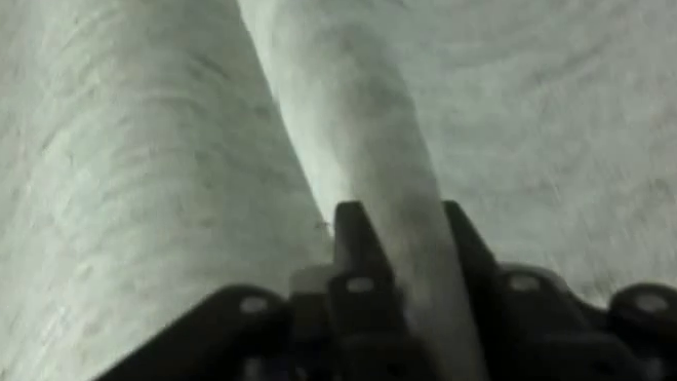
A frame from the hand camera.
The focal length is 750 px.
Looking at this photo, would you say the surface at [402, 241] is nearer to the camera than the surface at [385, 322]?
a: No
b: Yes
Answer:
a: No
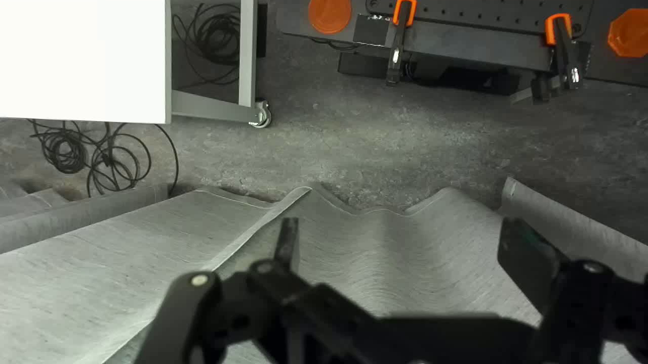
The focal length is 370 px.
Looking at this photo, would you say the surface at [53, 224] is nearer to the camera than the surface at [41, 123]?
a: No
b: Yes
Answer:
b: Yes
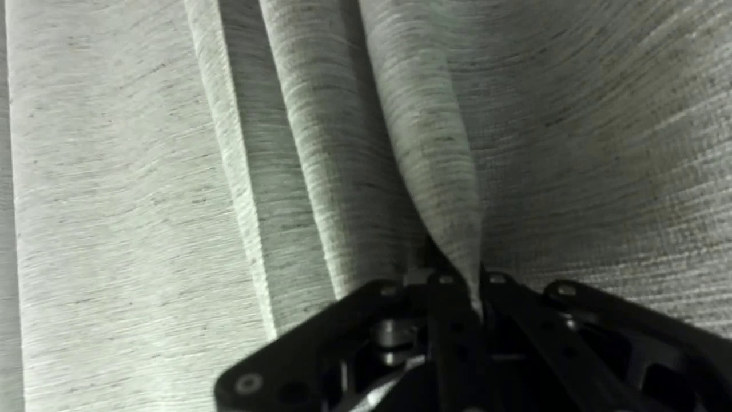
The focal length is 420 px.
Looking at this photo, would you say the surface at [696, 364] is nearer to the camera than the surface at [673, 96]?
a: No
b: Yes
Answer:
b: Yes
